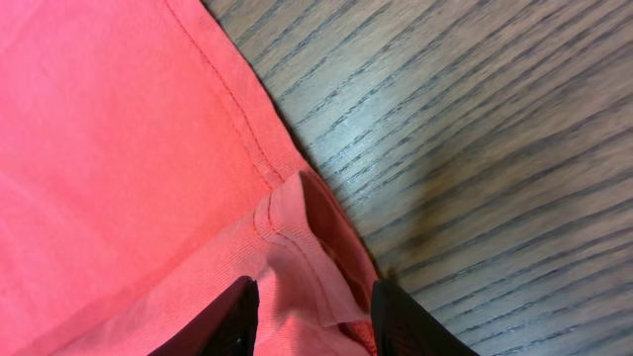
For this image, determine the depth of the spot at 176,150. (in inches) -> 5.5 inches
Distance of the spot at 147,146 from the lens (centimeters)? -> 14.4 centimeters
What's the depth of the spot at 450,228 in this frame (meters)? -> 0.113 meters
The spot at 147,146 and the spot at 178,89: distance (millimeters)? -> 30 millimeters
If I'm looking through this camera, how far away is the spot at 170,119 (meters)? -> 0.140 meters
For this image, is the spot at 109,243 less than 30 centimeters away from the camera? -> Yep
